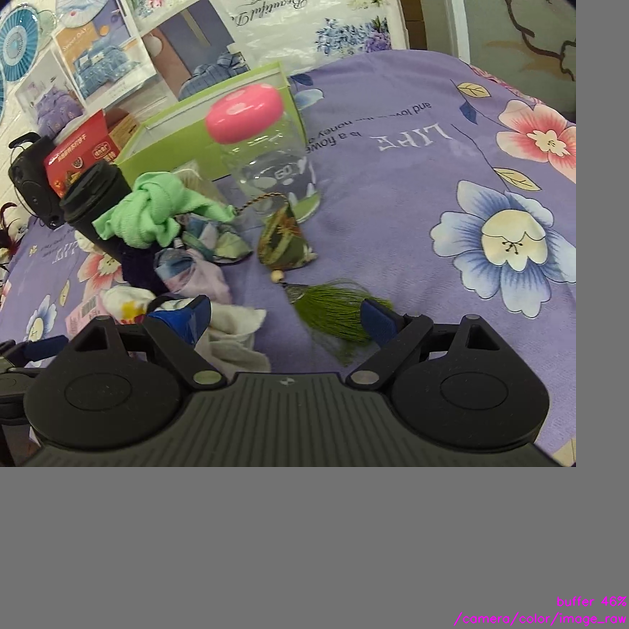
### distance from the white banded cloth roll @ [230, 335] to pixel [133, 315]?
Approx. 0.087 m

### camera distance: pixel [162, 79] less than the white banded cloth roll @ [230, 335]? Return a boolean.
False

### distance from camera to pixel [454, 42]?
Approx. 0.405 m

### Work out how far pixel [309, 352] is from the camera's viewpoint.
Approx. 0.160 m

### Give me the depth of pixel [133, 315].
Approx. 0.178 m

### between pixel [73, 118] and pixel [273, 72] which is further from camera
Pixel [73, 118]

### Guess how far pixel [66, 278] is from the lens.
Approx. 0.327 m

